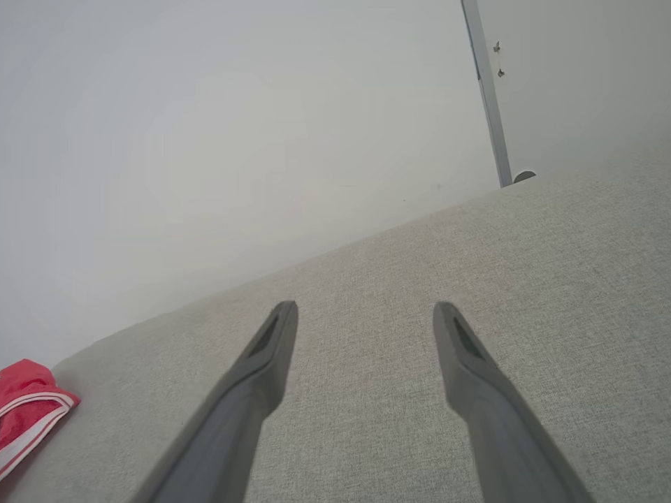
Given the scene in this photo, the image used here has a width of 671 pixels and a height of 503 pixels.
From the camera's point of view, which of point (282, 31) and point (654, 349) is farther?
point (282, 31)

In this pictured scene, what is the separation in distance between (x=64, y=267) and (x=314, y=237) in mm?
549

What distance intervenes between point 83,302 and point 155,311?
0.17 metres

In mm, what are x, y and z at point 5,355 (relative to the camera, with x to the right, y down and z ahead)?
(-878, 278, 928)

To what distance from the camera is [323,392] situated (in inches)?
9.67

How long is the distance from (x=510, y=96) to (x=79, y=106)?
0.72 metres

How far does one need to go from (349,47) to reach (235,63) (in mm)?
175

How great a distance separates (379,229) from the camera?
657 millimetres

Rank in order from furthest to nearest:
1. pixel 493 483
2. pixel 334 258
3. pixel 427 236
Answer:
pixel 334 258 > pixel 427 236 > pixel 493 483

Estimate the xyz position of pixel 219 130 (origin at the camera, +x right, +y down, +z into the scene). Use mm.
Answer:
(-191, -201, 602)

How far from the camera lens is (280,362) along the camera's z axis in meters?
0.09

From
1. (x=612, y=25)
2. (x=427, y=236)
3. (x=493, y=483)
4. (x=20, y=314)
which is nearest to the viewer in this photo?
(x=493, y=483)

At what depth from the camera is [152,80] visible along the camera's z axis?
1.887ft

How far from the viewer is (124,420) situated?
0.34 meters

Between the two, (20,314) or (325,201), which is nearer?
(325,201)

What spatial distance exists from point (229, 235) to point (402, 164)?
35.7cm

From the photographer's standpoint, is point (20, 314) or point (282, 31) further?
point (20, 314)

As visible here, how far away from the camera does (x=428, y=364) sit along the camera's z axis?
8.85 inches

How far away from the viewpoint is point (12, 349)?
0.91 meters

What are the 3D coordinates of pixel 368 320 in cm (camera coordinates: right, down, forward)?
(2.8, 5.8, 28.8)

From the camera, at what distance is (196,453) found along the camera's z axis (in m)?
0.06

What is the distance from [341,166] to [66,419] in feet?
1.69

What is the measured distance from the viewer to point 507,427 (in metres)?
0.06
